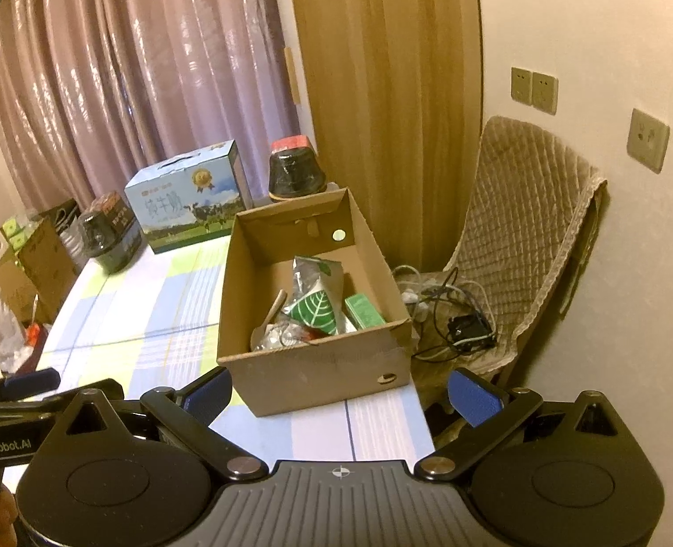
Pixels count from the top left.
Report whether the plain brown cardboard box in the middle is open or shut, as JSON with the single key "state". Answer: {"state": "open"}
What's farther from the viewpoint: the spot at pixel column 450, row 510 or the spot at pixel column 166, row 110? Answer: spot at pixel column 166, row 110
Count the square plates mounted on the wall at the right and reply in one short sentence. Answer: There are three square plates on the wall.
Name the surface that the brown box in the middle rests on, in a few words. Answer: A table with a checked cloth
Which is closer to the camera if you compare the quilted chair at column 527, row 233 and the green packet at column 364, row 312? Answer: green packet
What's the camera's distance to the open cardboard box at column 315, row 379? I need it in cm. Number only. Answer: 37.4
